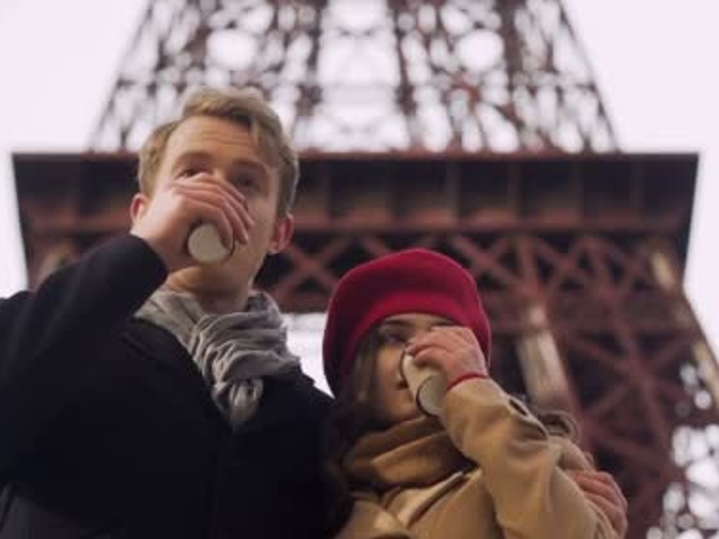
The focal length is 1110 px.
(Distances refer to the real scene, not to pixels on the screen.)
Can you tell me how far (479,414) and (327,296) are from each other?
8.03 meters

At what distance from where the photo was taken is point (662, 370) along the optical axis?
8.72 metres

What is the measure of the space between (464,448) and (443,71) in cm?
1133

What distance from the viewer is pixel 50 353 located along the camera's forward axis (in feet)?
4.84

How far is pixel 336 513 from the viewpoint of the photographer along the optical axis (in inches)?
67.8

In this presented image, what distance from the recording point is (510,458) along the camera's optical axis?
1.53 m

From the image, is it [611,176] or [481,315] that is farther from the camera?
[611,176]

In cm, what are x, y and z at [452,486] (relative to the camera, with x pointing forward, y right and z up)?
(167, 14, -33)

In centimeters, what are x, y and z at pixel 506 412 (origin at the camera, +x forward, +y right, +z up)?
(157, 21, -20)

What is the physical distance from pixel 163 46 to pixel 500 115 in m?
3.85

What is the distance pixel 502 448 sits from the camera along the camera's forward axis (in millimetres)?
1532

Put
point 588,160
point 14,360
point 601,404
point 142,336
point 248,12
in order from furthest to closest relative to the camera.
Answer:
point 248,12 → point 588,160 → point 601,404 → point 142,336 → point 14,360

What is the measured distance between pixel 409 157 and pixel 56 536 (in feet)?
28.4

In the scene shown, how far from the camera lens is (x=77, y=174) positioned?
32.4 feet

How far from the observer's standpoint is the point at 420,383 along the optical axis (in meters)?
1.69

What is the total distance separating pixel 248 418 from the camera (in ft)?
5.56

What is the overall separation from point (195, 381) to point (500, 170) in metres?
8.71

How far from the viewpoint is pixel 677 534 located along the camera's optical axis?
740 cm

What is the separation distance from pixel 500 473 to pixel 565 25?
11567 mm

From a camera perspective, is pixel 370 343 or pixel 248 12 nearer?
pixel 370 343

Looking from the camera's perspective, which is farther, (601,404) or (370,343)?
(601,404)

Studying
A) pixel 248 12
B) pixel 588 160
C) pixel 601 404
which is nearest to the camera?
pixel 601 404

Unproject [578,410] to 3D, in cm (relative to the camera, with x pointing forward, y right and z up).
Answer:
(799, 160, -103)
